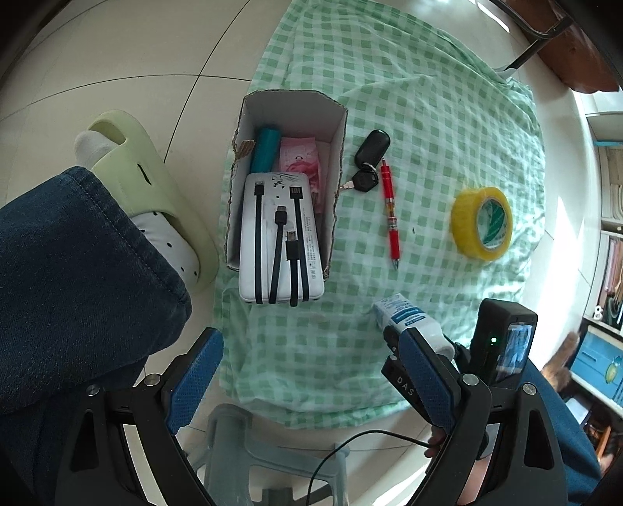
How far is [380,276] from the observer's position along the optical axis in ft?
1.042

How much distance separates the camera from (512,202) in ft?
1.070

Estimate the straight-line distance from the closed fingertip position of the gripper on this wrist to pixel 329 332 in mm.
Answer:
205

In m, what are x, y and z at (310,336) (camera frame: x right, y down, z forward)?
(0.001, 0.101, 0.323)

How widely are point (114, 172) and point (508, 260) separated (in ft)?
1.948

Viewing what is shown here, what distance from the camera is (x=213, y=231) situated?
0.952ft

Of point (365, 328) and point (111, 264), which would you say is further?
point (365, 328)

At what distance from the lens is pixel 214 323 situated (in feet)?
1.004

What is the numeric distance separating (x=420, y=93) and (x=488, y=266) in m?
0.313

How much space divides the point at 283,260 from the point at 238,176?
93 millimetres

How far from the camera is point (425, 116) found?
0.279 meters

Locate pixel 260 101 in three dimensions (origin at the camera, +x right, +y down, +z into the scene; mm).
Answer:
(-45, -148, 181)

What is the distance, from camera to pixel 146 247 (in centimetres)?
14.6

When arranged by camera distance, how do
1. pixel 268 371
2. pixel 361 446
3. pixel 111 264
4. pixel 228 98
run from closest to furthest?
pixel 111 264, pixel 228 98, pixel 268 371, pixel 361 446

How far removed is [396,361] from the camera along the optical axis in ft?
0.643

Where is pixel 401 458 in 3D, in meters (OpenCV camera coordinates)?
(0.241, 0.518, 0.443)

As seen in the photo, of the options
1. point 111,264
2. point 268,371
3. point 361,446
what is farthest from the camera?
point 361,446

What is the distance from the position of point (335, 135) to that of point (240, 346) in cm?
29.2

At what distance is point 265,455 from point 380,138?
493 mm

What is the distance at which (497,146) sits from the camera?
300 mm

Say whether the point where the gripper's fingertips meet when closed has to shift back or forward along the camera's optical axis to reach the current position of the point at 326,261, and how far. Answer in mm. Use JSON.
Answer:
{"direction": "forward", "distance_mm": 85}

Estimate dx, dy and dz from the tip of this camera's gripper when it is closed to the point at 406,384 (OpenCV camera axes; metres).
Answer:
(0.085, 0.072, 0.050)

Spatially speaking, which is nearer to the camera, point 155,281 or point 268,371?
point 155,281

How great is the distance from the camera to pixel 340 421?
348mm

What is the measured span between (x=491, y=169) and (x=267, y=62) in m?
0.404

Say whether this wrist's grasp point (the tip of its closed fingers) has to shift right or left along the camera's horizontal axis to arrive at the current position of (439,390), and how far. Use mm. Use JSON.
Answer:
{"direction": "right", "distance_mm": 46}

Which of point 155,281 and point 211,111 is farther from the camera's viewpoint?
point 211,111
